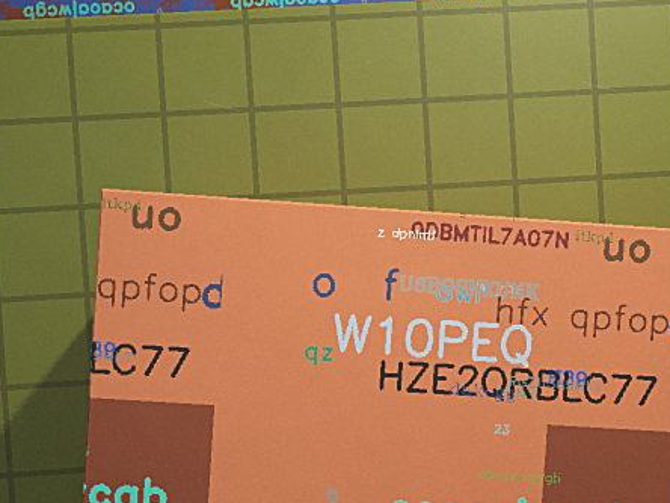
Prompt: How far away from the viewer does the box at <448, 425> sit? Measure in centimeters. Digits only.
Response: 20.8

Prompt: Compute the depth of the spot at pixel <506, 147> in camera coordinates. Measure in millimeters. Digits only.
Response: 308

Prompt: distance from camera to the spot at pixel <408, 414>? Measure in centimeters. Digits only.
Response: 20.8

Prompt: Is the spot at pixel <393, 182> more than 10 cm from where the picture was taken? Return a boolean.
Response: True

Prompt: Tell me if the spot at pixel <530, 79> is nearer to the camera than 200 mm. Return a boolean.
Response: False

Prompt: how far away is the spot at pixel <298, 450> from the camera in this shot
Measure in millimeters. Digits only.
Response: 207

